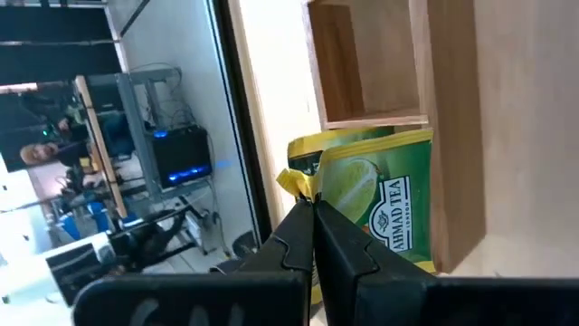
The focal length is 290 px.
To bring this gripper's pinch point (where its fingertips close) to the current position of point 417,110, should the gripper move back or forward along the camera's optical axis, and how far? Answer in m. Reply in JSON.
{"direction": "forward", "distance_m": 0.059}

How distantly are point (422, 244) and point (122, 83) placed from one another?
2922 mm

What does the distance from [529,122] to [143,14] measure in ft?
12.413

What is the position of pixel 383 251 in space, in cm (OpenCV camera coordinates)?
(2.1, 2.0, 6.7)

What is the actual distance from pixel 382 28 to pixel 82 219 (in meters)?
4.310

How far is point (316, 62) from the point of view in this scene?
0.184m

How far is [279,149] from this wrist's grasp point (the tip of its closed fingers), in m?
0.225

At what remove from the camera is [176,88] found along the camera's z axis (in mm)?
2895

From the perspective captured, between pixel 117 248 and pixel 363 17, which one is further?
pixel 117 248

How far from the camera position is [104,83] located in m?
2.494

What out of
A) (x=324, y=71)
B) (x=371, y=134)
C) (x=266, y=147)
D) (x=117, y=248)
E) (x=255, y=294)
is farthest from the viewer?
(x=117, y=248)

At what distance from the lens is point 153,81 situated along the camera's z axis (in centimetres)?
279.7

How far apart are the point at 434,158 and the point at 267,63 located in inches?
8.37

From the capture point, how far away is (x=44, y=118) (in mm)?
3223

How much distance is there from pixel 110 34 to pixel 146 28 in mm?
1068

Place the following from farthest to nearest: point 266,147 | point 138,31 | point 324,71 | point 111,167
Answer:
point 138,31, point 111,167, point 266,147, point 324,71

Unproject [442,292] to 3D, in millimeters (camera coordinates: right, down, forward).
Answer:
(18, 15, 35)

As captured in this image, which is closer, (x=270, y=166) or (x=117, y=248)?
(x=270, y=166)

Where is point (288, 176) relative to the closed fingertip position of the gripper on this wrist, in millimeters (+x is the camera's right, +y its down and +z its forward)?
(-11, -16, -6)

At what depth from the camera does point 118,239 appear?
9.372 ft

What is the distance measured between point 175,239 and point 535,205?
410.0cm

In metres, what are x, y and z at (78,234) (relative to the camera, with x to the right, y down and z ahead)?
(-2.696, 0.870, 3.670)

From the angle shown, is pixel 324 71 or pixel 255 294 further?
pixel 324 71

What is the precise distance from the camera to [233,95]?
34.9 centimetres

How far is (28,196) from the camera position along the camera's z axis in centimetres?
338.1

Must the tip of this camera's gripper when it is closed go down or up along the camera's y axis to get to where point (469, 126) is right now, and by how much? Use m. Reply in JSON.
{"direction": "up", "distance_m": 0.040}

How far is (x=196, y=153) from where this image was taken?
8.713ft
